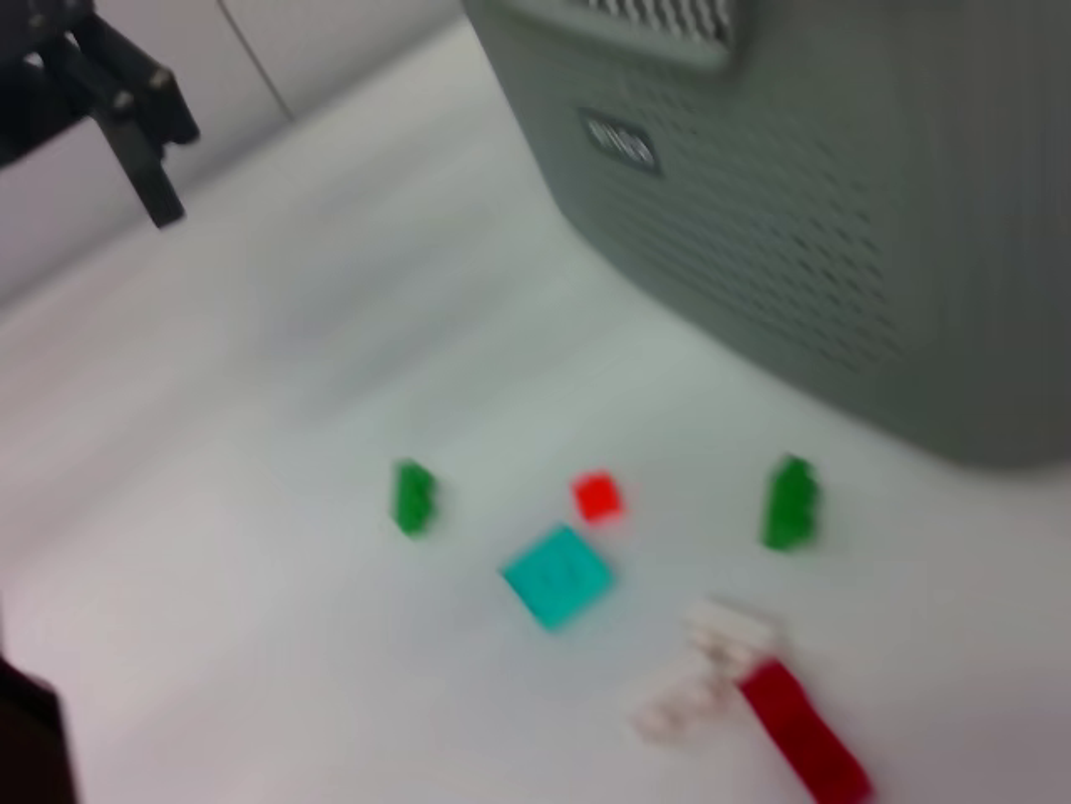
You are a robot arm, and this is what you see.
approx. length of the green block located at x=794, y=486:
1.3 in
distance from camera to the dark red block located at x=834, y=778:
11.4 in
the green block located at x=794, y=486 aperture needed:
0.7 in
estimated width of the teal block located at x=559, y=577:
1.3 in
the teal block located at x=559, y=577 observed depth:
14.8 in
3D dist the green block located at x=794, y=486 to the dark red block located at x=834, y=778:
4.1 in
